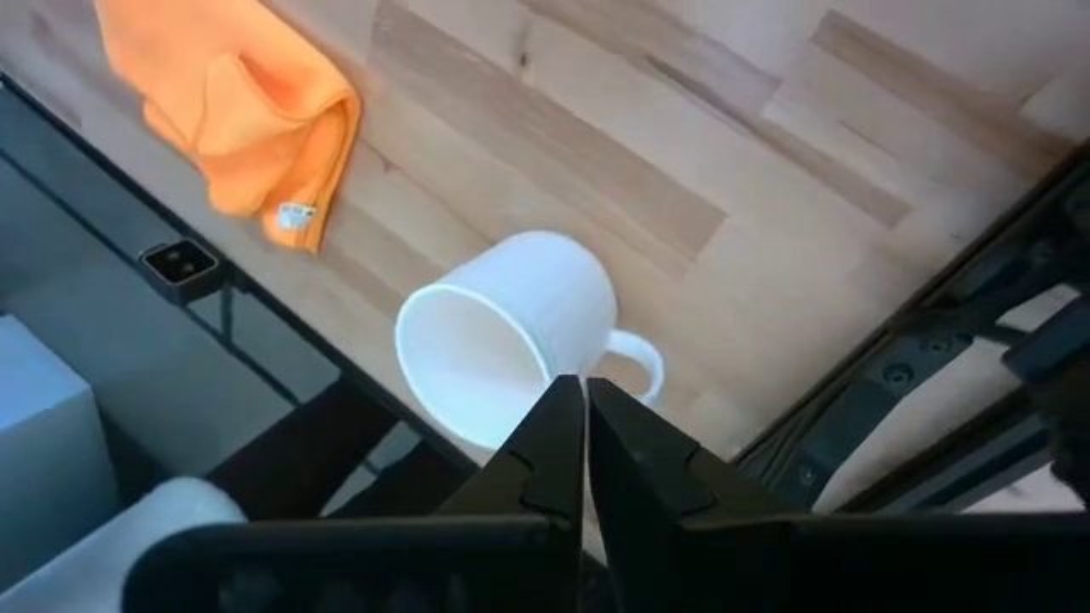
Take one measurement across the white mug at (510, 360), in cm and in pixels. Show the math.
True size ≈ 11.0 cm
Endpoints: (427, 409), (616, 300)
Size in pixels = √((616 − 427)² + (409 − 300)²) = 218 px
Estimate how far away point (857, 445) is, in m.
0.235
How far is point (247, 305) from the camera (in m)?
2.142
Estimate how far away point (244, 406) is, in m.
2.537
